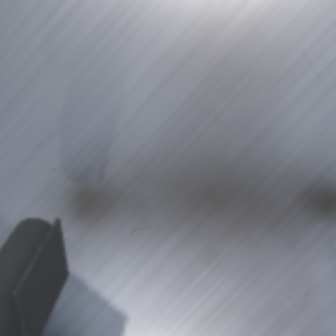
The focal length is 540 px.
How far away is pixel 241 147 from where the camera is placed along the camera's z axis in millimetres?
149

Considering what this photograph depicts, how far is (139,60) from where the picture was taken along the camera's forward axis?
14.7 cm

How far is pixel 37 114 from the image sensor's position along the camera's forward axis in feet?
0.504

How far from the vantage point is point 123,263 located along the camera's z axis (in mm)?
160

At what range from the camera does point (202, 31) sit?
0.143m

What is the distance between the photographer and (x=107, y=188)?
6.14 inches
